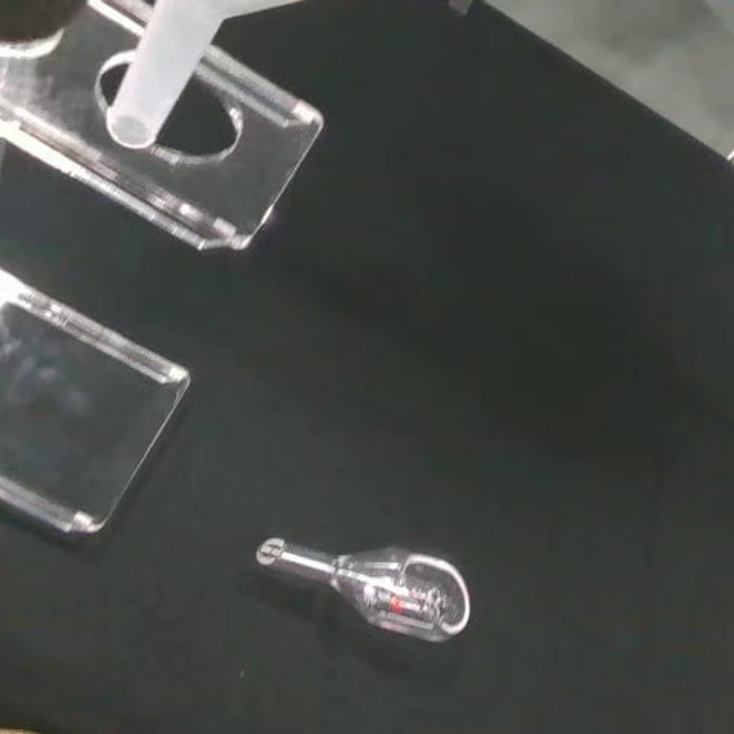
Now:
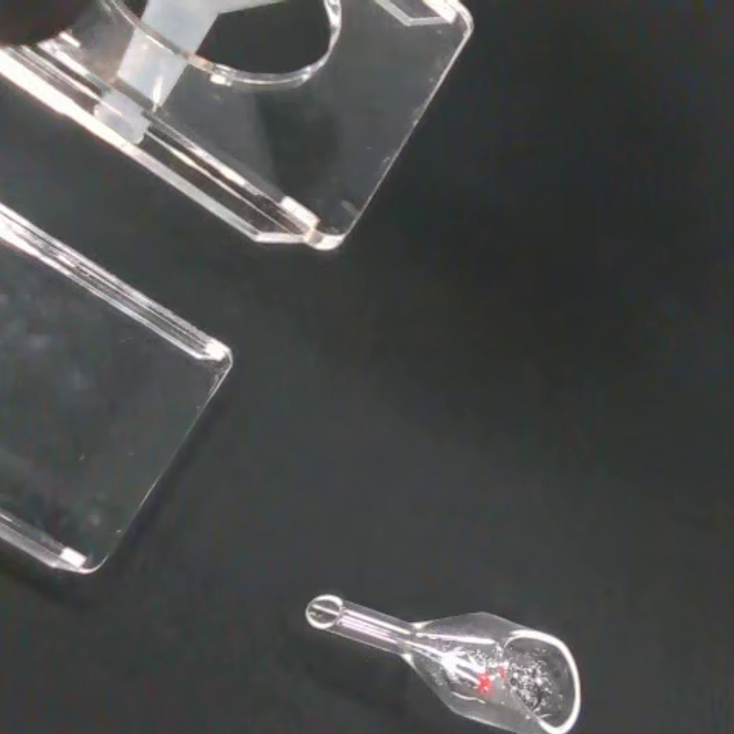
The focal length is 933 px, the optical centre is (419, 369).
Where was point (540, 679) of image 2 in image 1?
[439, 596]
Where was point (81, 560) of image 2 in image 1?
[89, 520]
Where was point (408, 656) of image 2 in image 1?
[335, 583]
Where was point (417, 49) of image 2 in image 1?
[290, 139]
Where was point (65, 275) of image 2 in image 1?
[60, 327]
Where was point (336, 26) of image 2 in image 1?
[239, 129]
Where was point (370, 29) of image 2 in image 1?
[260, 130]
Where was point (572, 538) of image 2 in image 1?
[461, 502]
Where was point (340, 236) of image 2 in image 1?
[249, 238]
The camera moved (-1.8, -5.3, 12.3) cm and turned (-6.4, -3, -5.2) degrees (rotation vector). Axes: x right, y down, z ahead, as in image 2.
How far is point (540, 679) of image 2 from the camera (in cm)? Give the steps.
Match in image 1: (439, 596)
Lens distortion: small
Without the rotation = (439, 596) rotated by (6.4, 3, 5.2) degrees = (471, 492)
Shift in y = 492 - 679 = -187 px
Pixels from centre = 492 - 369 = 123 px
Depth = (focal length * move down - pixels from centre * move ahead) / shift = (933 * (-5.3) - 123 * 12.3) / (-187) = (-4944.9 - 1512.9) / (-187) = -6457.8 / (-187) = 34.5 cm
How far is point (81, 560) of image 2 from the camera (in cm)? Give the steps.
Match in image 1: (89, 520)
Lens distortion: small
Without the rotation = (89, 520) rotated by (6.4, 3, 5.2) degrees = (139, 386)
Shift in y = 386 - 560 = -174 px
Pixels from centre = 386 - 369 = 17 px
Depth = (focal length * move down - pixels from centre * move ahead) / shift = (933 * (-5.3) - 17 * 12.3) / (-174) = (-4944.9 - 209.1) / (-174) = -5154 / (-174) = 29.6 cm
